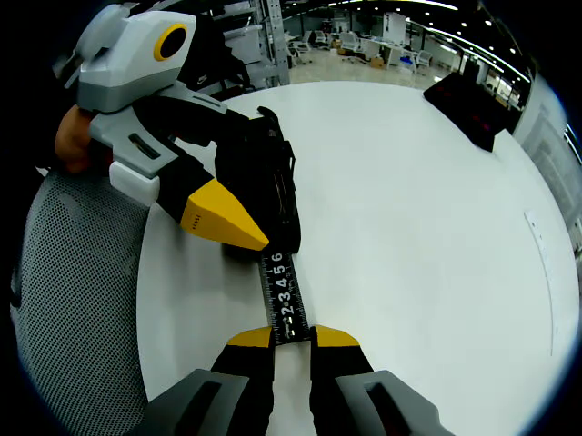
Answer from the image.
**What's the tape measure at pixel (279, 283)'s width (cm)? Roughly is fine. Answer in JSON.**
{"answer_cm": 2}

